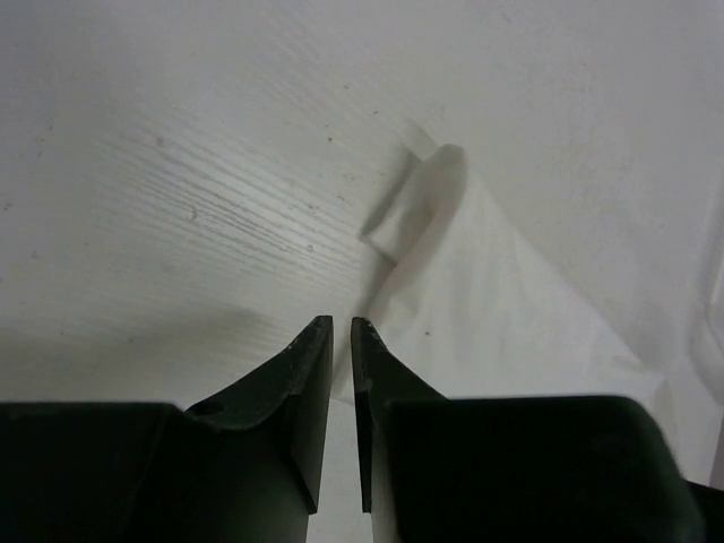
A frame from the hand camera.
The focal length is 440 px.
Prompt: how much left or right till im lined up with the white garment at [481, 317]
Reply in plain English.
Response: The horizontal offset in the image from the tool tip to the white garment at [481, 317] is 0.075 m right.

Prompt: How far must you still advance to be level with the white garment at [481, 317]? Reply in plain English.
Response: The axial distance from the jaws to the white garment at [481, 317] is 0.055 m.

